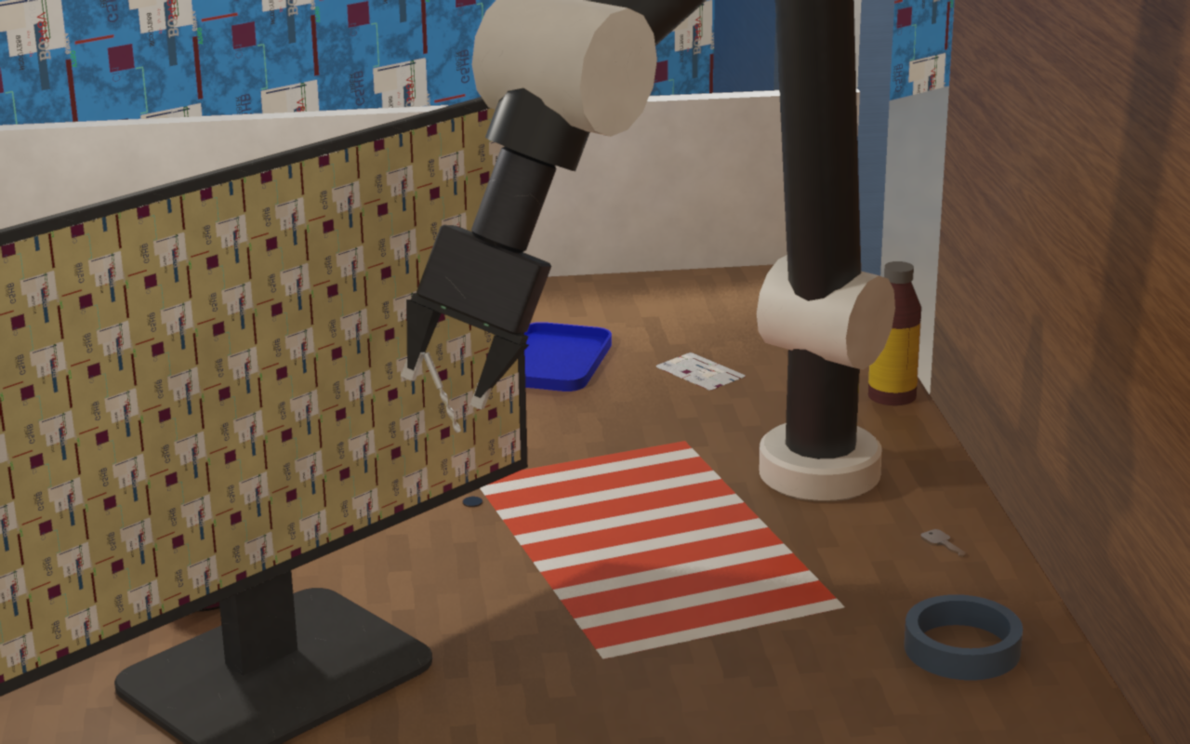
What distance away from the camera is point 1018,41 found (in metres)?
2.210

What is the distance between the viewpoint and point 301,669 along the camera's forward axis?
1.679m

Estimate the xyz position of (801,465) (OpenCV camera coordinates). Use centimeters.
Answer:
(19.6, 8.8, 195.0)

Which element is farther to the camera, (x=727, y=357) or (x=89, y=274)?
(x=727, y=357)

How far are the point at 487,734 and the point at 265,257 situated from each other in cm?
40.8

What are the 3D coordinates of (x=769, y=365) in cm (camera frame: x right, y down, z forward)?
(19.0, -0.8, 224.9)

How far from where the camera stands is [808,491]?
1950 millimetres

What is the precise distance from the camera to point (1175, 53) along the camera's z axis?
5.869ft

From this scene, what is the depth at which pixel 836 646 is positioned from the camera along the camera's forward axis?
1721 millimetres

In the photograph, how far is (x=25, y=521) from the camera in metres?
1.468

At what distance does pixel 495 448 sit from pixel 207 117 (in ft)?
2.556

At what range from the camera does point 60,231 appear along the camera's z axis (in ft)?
4.656

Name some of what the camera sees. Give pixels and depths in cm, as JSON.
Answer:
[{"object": "key", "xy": [941, 539], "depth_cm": 188.1}, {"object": "bottle", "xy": [902, 343], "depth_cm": 212.2}]

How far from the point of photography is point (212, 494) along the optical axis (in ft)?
5.187

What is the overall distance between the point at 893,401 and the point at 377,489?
0.666 metres

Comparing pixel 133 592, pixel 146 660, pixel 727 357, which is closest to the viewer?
pixel 133 592

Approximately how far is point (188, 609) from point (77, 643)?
0.319 ft

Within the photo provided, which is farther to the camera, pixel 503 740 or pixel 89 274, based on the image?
pixel 503 740
